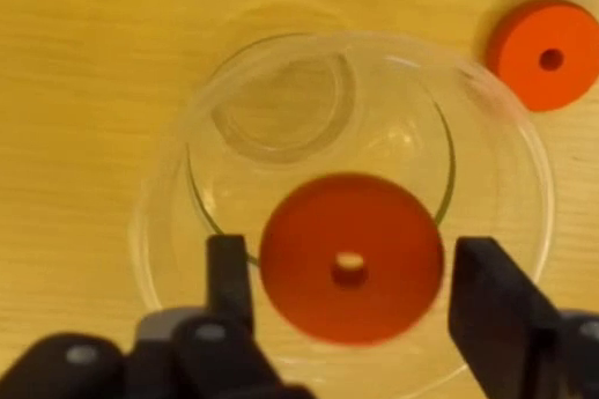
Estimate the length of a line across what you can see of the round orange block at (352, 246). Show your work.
Real span ≈ 3.6 cm
Opposite edges: (352, 172), (352, 345)
Span in the image = 345 − 172 = 173 px
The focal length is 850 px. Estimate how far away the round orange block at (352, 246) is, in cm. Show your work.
Distance from the camera = focal length × real span ÷ span in the image = 850 × 3.6 ÷ 173 = 17.7 cm
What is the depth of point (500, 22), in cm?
28.2
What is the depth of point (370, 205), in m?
0.17
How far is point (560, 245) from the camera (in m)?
0.32
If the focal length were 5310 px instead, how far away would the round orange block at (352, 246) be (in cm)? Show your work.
Distance from the camera = focal length × real span ÷ span in the image = 5310 × 3.6 ÷ 173 = 110.5 cm
